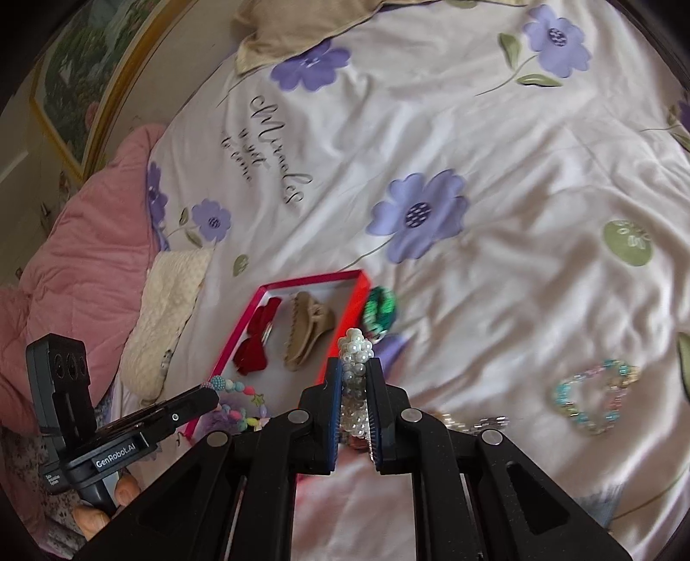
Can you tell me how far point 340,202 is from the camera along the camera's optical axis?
1.467ft

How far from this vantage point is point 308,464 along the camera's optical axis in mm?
66

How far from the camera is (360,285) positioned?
31.6cm

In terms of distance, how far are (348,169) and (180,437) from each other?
533 mm

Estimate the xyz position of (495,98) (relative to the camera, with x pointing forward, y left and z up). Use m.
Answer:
(0.314, -0.251, 0.343)

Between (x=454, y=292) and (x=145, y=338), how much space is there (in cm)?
69.3

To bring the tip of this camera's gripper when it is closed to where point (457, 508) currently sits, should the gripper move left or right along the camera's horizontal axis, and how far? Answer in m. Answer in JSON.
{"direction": "right", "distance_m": 0.023}

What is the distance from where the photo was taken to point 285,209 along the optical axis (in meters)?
0.517

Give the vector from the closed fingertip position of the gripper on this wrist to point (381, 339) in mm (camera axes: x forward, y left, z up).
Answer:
(147, -32, -9)

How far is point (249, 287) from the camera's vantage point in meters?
0.495

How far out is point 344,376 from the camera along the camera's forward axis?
0.120 metres

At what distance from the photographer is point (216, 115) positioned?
424 mm

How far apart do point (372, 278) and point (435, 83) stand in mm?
365

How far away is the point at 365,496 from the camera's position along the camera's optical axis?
0.558 feet

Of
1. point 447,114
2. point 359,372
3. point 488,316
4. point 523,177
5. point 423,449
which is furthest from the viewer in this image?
point 447,114

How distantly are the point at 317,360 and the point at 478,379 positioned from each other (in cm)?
17.9

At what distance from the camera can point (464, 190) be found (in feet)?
1.065

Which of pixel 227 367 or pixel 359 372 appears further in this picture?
pixel 227 367

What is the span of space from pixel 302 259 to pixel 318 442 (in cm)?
39.1

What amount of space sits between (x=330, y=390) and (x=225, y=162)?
0.604 metres

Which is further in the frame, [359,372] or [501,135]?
[501,135]

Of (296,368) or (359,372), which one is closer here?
(359,372)

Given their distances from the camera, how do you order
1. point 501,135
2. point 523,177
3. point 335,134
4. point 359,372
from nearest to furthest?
1. point 359,372
2. point 523,177
3. point 501,135
4. point 335,134

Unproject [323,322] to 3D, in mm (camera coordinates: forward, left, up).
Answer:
(317, 33, -32)

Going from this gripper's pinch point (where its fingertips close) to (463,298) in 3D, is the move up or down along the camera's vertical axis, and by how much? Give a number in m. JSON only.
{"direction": "up", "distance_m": 0.034}

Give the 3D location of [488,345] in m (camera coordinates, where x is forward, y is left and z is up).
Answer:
(0.206, -0.120, -0.043)

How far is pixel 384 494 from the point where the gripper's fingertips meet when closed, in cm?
12.7
